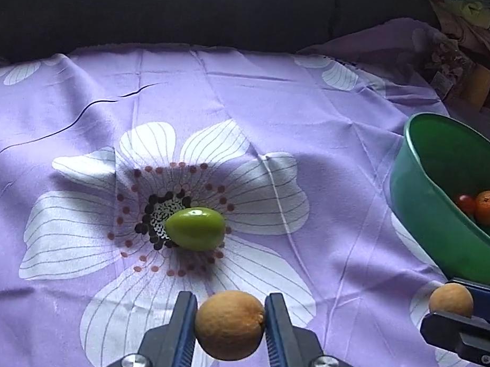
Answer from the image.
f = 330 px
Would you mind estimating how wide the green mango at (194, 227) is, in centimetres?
~3.1 cm
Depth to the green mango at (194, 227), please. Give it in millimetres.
~232 mm
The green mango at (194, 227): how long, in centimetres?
~4.4 cm
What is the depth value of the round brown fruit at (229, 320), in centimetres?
~10.3 cm
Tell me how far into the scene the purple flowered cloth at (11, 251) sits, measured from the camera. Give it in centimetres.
~20.0 cm
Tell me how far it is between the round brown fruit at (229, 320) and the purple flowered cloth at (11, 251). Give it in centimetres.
~19.1 cm
